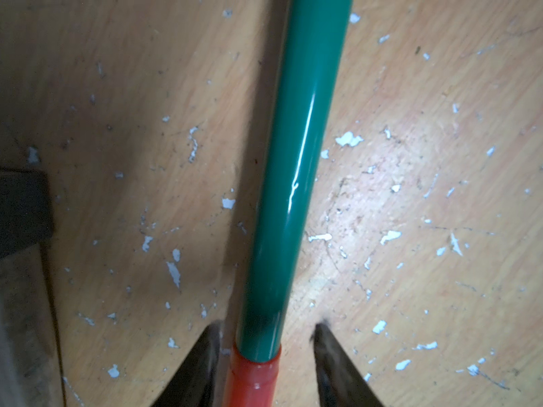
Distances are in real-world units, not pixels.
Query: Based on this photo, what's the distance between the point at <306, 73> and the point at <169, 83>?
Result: ~5.7 centimetres
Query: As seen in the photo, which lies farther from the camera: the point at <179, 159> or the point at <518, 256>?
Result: the point at <518, 256>
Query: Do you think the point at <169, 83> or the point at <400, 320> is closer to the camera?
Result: the point at <169, 83>
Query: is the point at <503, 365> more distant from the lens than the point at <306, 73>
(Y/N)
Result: Y
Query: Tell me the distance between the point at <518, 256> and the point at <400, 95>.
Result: ~10.1 centimetres
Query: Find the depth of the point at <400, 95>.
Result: ~10.1 centimetres
